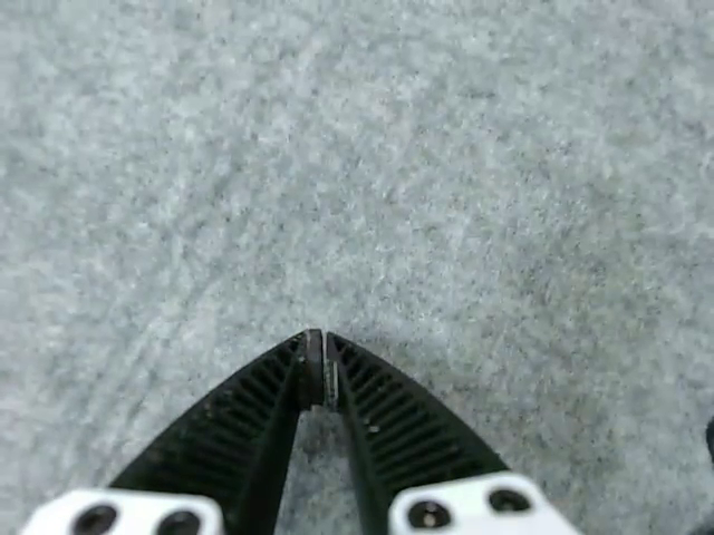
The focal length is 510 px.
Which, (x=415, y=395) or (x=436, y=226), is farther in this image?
(x=436, y=226)

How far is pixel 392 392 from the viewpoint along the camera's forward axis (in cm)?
10.1

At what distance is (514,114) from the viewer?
14.9 cm

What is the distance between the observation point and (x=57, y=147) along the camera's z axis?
0.134 metres

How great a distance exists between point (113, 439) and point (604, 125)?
159mm

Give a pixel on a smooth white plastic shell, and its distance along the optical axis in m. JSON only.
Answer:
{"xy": [469, 507], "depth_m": 0.071}

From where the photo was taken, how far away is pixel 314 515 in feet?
0.411

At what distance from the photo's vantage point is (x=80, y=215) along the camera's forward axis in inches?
5.19

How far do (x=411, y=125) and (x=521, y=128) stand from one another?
0.033 metres

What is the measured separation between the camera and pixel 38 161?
0.437 feet

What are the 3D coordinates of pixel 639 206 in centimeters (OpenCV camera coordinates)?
(8.6, -1.6, 14.8)

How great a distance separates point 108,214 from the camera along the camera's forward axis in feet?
0.435

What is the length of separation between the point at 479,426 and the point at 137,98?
12.7 centimetres

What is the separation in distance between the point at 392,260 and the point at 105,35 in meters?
0.101

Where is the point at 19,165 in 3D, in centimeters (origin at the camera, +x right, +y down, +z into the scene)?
(-8.4, -2.5, 13.3)

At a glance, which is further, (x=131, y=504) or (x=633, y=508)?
(x=633, y=508)

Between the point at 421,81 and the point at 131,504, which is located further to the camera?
the point at 421,81

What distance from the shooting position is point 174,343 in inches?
5.09
